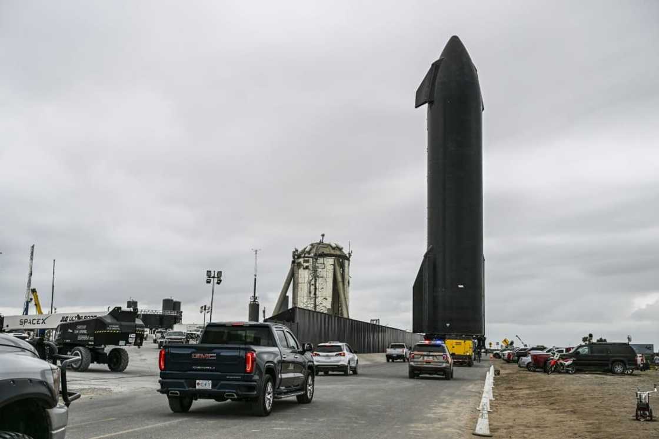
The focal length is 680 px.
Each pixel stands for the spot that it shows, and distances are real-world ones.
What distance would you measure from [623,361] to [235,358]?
33533 mm

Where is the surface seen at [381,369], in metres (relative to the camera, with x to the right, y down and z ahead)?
(3.07, 8.85, 40.19)

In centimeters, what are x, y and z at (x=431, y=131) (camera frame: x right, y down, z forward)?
(780, -672, 5212)

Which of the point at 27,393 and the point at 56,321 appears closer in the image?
the point at 27,393

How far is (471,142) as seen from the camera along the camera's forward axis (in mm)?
50781

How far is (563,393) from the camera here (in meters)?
23.6

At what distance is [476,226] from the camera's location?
164 feet

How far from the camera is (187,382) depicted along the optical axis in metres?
13.2

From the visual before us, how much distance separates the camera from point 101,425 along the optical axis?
39.4ft

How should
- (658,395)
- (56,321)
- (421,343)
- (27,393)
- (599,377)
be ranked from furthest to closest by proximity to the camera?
(56,321), (599,377), (421,343), (658,395), (27,393)

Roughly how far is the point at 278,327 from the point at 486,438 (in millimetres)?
5463

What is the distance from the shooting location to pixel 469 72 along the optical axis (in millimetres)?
52406

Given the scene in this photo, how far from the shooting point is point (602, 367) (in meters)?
39.9

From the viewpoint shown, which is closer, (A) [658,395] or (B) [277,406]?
(B) [277,406]

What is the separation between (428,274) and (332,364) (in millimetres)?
18871

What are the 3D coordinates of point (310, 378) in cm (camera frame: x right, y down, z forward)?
(-47, 393, 1686)

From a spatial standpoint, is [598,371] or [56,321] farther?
[56,321]

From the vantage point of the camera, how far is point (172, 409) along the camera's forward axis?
1420cm

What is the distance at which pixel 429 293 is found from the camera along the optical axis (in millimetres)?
50094

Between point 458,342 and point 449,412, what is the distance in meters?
32.9

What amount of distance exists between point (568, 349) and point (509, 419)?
38.7m

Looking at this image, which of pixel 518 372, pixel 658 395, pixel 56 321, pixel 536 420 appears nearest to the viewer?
pixel 536 420

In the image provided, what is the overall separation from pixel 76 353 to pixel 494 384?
1742 cm
